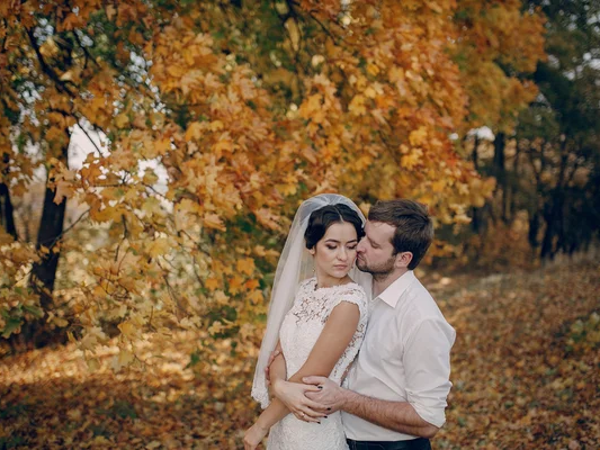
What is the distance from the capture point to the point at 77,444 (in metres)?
5.12

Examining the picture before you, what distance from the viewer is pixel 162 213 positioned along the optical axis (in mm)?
3929

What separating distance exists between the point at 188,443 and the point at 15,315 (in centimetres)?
251

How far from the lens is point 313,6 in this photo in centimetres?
448

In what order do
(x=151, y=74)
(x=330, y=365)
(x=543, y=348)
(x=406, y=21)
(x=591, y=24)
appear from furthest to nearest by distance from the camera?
(x=591, y=24) → (x=543, y=348) → (x=406, y=21) → (x=151, y=74) → (x=330, y=365)

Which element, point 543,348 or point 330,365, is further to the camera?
point 543,348

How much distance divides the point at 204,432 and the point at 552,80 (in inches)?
531

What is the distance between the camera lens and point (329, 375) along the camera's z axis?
2564 mm

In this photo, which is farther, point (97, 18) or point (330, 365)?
point (97, 18)

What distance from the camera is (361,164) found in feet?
15.9

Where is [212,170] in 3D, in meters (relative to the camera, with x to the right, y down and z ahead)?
(-0.59, -0.37, 3.54)

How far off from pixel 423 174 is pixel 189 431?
12.0ft

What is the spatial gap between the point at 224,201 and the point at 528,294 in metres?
9.22

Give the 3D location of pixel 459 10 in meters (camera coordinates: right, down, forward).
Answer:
(2.12, -2.84, 7.00)

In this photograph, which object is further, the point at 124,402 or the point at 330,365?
the point at 124,402

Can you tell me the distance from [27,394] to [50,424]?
1.08 meters

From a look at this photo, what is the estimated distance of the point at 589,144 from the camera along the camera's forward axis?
1365cm

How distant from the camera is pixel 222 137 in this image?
373 centimetres

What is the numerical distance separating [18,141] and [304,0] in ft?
11.7

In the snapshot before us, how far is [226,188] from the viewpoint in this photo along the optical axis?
12.0 ft

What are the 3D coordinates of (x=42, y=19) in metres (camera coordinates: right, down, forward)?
(-2.75, -2.20, 5.67)

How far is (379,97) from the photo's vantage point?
4.39 m

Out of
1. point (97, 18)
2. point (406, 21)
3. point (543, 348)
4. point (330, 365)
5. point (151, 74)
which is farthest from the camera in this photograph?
point (543, 348)
